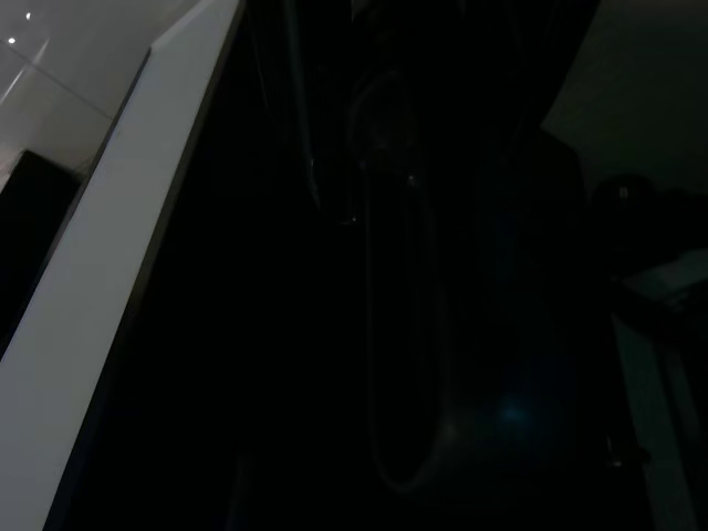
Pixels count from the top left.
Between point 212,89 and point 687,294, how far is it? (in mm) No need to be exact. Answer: 955
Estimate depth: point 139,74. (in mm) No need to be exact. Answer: 804
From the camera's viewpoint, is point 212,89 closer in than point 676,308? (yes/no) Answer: Yes.
